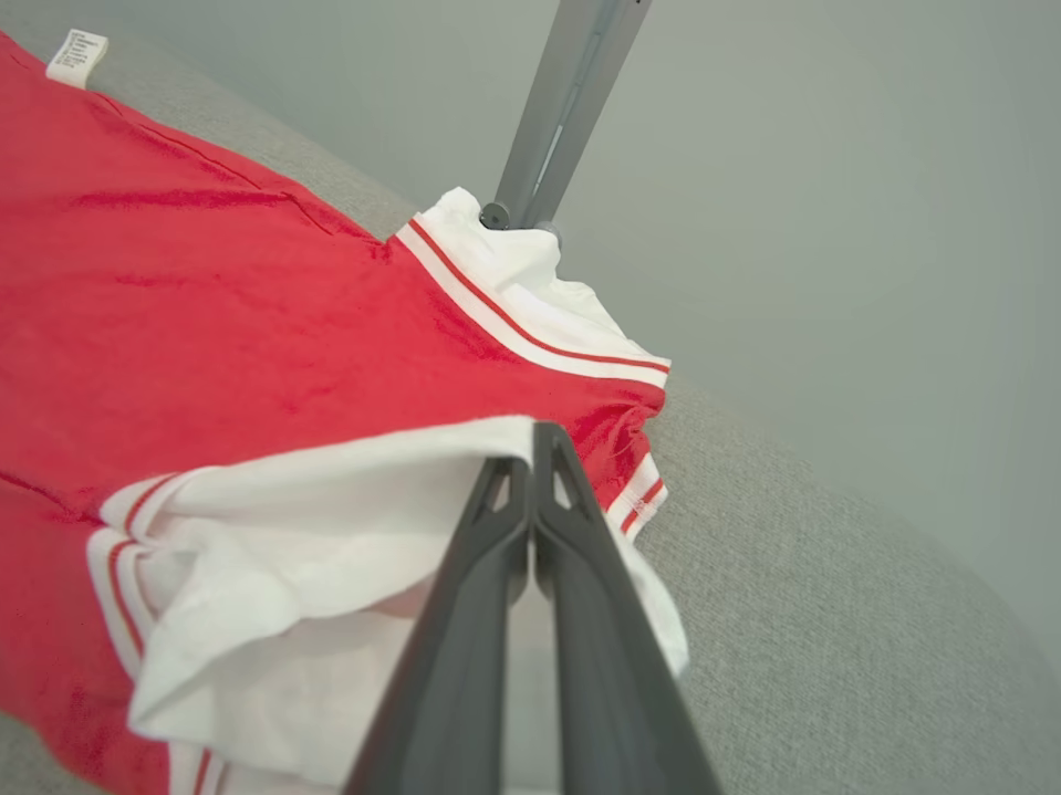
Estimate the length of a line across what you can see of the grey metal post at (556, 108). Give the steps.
Actual size ≈ 6.7 cm
Edge pixels: (529, 96), (593, 124)
Size in pixels = √((593 - 529)² + (124 - 96)²) = 70 px
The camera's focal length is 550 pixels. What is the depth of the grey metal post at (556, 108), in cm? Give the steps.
Depth = focal length × actual size / size in pixels = 550 × 6.7 / 70 = 52.6 cm
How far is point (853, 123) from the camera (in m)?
0.421
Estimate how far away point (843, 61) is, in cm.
40.2
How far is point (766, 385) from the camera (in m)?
0.575
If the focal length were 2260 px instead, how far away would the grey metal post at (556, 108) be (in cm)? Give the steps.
Depth = focal length × actual size / size in pixels = 2260 × 6.7 / 70 = 216.3 cm
